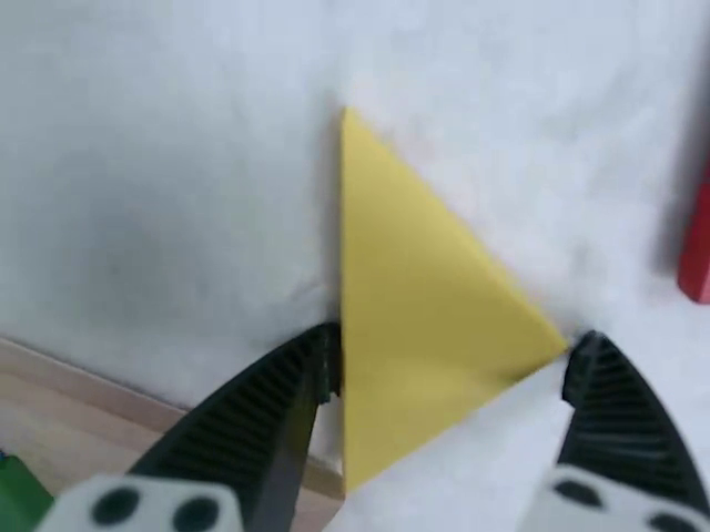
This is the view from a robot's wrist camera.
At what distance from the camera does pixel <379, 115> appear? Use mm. approximately 96 millimeters
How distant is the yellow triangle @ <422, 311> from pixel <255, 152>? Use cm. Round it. approximately 5 centimeters
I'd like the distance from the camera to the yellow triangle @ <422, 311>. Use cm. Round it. approximately 11 centimeters
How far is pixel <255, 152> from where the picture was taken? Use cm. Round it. approximately 10 centimeters
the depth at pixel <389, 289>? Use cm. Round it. approximately 11 centimeters
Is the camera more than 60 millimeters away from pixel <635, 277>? yep
